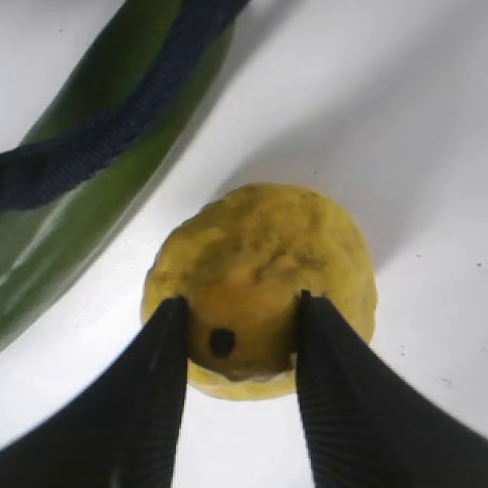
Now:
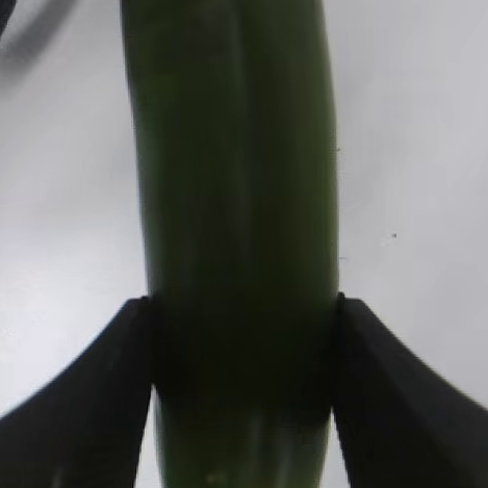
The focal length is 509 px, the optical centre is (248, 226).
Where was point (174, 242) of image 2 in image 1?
moved
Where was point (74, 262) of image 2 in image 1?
hidden
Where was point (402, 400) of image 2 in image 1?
on the gripper
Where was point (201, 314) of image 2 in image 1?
moved
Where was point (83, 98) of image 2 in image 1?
[221, 126]
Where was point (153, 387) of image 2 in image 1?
on the gripper
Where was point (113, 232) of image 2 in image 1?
hidden
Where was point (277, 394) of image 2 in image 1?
moved
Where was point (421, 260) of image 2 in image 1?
out of view
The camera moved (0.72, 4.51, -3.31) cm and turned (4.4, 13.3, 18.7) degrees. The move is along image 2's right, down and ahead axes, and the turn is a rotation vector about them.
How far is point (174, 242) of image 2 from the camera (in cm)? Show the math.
Same point in image 1: it moved, so can't triangulate
Depth by eye ≈ 10.3 cm
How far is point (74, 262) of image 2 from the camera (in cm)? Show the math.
Same point in image 1: hidden, so can't triangulate
Depth by eye ≈ 23.3 cm
